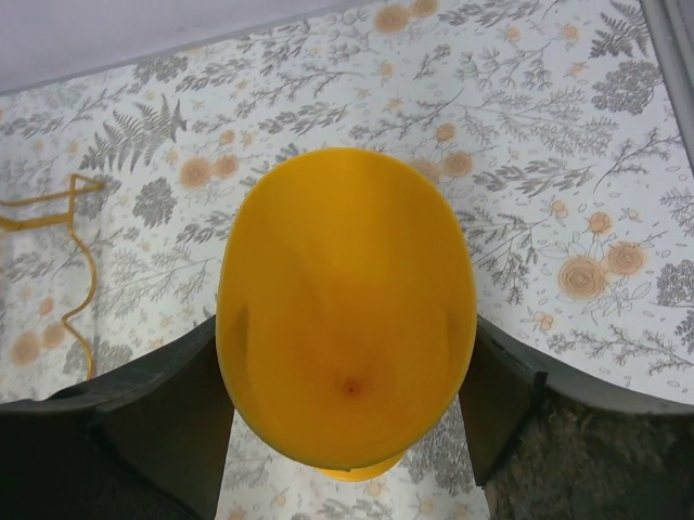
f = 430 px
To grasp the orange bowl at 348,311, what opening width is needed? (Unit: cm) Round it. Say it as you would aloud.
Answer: Seven centimetres
